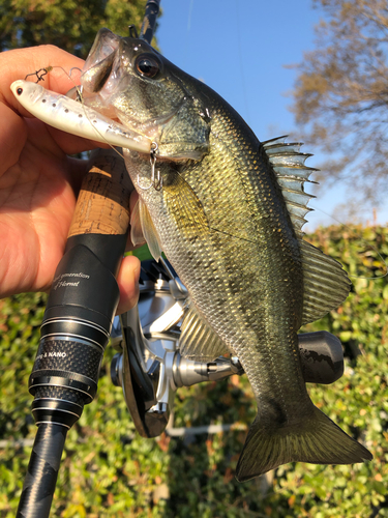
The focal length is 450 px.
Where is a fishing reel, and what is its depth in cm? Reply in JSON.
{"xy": [165, 360], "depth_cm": 22.9}
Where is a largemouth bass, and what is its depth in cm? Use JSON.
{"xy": [228, 240], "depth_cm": 17.2}
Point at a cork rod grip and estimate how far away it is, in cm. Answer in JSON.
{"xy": [103, 197], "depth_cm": 19.8}
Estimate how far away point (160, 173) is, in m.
0.177
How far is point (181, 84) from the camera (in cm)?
18.1
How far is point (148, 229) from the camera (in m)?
0.185
